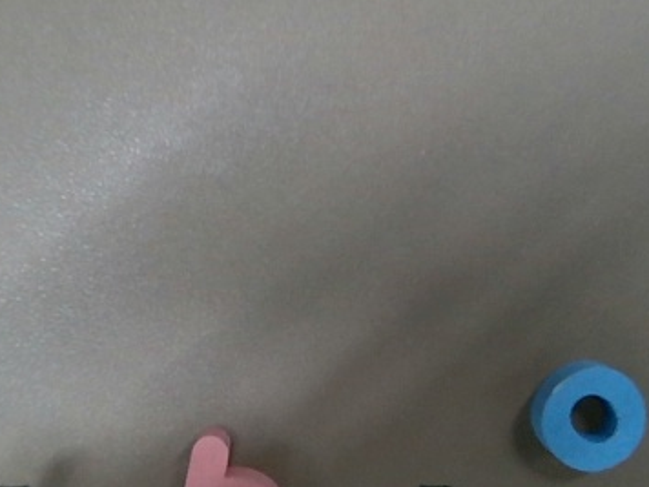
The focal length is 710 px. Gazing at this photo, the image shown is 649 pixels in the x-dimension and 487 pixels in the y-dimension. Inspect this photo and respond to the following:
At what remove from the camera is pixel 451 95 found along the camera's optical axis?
172 millimetres

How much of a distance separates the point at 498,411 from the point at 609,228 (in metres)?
0.05

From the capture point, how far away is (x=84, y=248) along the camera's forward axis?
164mm

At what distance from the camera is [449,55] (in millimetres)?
172

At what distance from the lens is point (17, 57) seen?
0.16m

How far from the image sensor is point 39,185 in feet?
0.54

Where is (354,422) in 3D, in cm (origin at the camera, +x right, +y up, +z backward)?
(0.7, -4.3, -17.1)

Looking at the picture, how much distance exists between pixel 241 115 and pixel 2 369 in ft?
0.27

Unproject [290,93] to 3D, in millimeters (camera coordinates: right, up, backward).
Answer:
(-8, 36, -168)

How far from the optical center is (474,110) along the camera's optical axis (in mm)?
173

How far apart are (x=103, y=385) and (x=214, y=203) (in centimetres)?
5.1

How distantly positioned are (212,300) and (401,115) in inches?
2.49

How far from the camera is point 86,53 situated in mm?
164

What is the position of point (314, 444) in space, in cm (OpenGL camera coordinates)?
(-0.3, -4.8, -17.1)

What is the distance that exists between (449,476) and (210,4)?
127 mm

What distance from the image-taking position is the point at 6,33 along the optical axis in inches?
6.37

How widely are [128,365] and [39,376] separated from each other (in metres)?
0.02

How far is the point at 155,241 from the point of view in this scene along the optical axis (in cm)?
16.6
